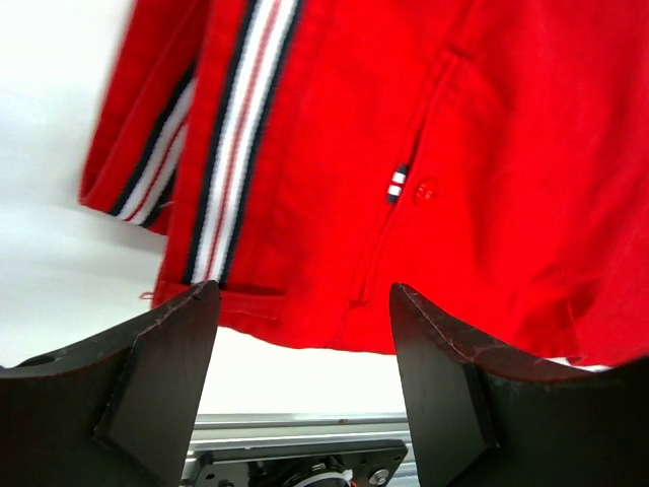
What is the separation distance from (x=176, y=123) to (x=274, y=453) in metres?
0.264

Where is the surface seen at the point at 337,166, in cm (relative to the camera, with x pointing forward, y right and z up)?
(17.5, 0.9, 3.5)

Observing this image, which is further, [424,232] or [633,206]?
[633,206]

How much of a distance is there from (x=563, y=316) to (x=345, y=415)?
20.1cm

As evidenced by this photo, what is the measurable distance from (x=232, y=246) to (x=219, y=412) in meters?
0.156

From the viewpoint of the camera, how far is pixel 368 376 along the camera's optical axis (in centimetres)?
31.2

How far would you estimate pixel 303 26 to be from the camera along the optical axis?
5.52 inches

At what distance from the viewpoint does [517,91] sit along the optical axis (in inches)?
7.79

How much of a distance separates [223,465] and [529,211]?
276 millimetres

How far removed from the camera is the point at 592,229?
0.285 metres

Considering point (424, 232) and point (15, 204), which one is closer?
point (15, 204)

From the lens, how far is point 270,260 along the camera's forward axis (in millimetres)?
184

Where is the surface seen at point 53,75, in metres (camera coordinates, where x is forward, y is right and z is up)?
(0.152, -0.102, 0.066)

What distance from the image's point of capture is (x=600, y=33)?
209mm

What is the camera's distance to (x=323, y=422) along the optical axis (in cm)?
31.9

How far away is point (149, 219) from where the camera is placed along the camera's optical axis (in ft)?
0.554

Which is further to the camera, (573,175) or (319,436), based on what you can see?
(319,436)

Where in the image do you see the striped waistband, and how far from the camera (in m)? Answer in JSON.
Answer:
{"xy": [238, 122], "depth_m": 0.146}
